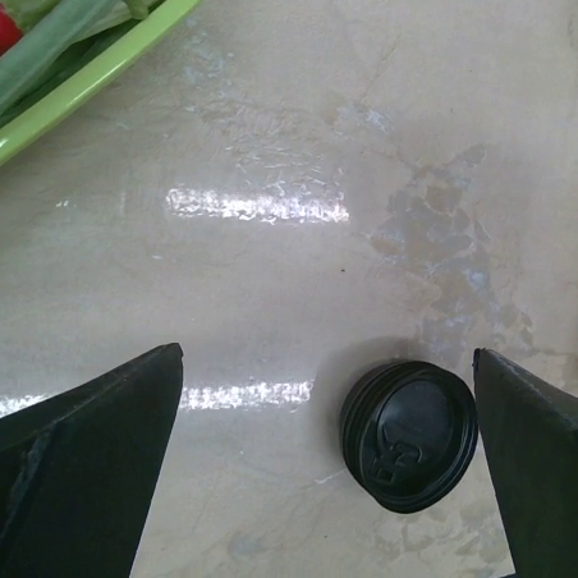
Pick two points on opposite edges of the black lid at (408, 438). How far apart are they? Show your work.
Actual size ≈ 9.5 cm
Opposite edges: (408, 362), (408, 513)
Size in pixels = 513 − 362 = 151 px
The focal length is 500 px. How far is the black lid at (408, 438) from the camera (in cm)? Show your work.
Distance from the camera = focal length × actual size / size in pixels = 500 × 9.5 / 151 = 31.5 cm
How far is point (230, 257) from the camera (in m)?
0.300
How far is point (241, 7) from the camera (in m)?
0.295
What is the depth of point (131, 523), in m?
0.112
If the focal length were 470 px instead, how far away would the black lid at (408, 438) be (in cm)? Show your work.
Distance from the camera = focal length × actual size / size in pixels = 470 × 9.5 / 151 = 29.6 cm
